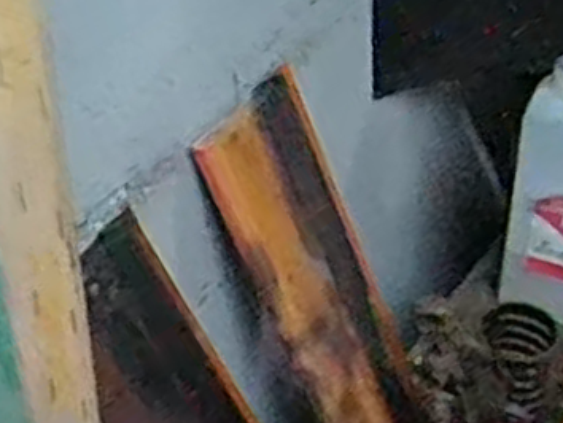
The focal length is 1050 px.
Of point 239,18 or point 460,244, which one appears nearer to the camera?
point 239,18

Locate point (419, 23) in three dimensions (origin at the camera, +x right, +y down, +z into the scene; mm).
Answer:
(93, -127, 707)

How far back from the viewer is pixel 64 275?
0.305 metres

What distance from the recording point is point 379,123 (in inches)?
30.08

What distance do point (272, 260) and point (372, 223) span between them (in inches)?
8.45

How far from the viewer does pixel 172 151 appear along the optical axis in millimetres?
573

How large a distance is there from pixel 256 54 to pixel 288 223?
10.0 cm

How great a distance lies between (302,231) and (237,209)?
2.29 inches

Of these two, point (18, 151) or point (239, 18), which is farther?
point (239, 18)

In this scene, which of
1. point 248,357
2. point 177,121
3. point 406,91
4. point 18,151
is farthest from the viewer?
point 406,91

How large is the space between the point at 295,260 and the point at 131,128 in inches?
5.27

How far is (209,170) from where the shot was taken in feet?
1.895

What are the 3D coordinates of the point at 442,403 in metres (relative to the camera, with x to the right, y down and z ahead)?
(0.095, 0.113, 0.620)

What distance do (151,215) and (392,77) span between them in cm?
24.4

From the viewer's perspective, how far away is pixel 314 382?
64.5cm

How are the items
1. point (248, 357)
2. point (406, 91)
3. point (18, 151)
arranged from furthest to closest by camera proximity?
point (406, 91)
point (248, 357)
point (18, 151)

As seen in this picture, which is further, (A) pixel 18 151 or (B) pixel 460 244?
(B) pixel 460 244

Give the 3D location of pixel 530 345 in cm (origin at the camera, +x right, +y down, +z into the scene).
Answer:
(17.3, 9.4, 73.2)

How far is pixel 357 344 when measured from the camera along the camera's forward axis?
66.3 cm

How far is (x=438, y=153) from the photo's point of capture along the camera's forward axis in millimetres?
764

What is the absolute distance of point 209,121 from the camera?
59.0cm

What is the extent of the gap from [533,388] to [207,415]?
28.1 centimetres

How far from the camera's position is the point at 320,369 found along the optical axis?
0.645 metres
